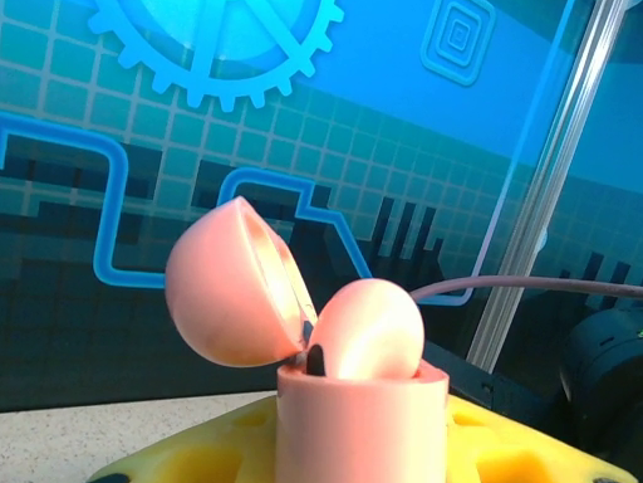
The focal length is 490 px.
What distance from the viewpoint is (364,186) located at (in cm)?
66.2

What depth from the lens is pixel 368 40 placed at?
23.48 inches

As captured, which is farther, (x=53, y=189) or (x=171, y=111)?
(x=171, y=111)

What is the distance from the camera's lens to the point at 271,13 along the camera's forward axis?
52.8 centimetres

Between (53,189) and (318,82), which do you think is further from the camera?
(318,82)

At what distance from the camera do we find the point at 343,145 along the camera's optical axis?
624mm

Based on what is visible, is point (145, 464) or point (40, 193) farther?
point (40, 193)

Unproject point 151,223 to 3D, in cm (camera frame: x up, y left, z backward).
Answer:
(1.9, 18.1, -53.3)

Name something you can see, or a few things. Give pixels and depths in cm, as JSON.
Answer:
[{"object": "pink earbud", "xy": [368, 328], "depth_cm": 6.1}, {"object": "salmon-pink charging case", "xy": [357, 452], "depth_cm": 5.1}]

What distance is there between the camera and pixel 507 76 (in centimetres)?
73.2

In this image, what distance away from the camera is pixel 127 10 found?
0.462 meters

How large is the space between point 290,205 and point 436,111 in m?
0.254

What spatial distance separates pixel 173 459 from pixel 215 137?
0.502 meters

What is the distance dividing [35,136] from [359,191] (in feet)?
1.221

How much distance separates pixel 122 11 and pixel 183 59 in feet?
0.219

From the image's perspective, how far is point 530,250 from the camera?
2.734 ft

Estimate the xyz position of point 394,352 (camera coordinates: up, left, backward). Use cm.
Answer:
(-1.4, -0.9, -6.1)

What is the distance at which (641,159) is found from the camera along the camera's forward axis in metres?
0.711
